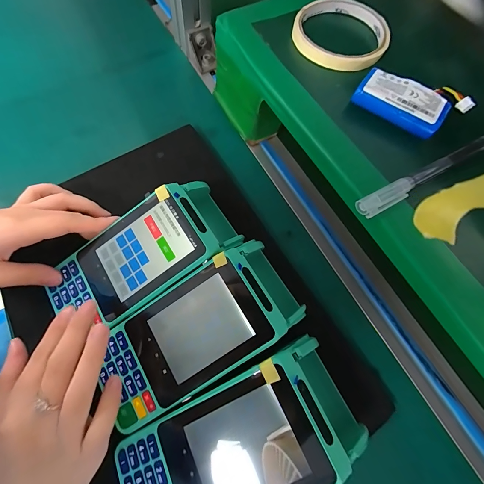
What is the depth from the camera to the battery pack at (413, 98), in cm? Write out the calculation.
Edge pixels: (371, 69), (466, 113)
Actual span across the view ≈ 8.3 cm
Span in the image = √((466 − 371)² + (113 − 69)²) = 105 px
Focal length ≈ 290 px
Depth = focal length × actual span ÷ span in the image = 290 × 8.3 ÷ 105 = 22.9 cm
